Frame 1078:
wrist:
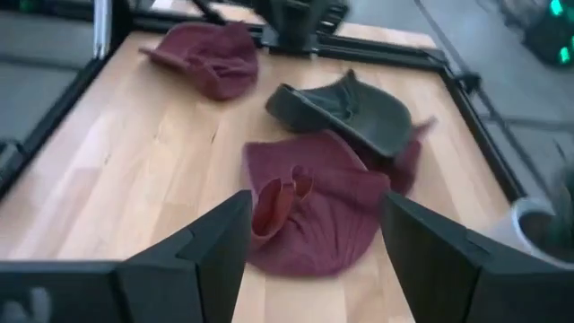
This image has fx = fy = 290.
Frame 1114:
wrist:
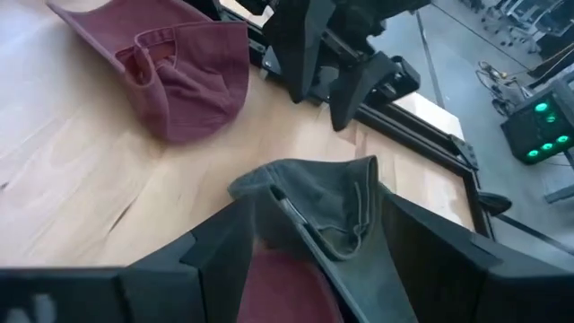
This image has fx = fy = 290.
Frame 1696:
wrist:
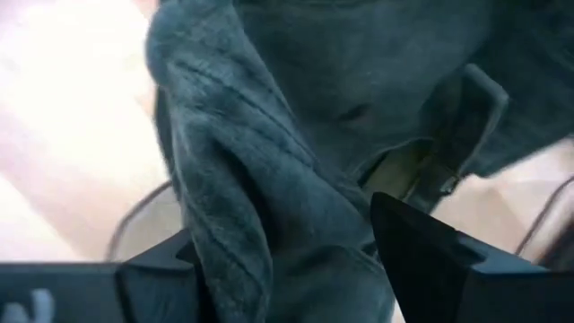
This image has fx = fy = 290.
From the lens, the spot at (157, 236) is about 20.7cm away.
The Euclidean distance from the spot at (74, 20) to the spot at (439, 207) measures 32.9cm.
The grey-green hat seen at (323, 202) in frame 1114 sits 33.7cm from the camera.
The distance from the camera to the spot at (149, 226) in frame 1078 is 35.9cm.
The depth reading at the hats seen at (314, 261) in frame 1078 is 34.7cm.
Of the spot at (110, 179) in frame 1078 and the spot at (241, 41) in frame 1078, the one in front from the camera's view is the spot at (110, 179) in frame 1078.
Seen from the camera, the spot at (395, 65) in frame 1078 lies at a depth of 71.0cm.
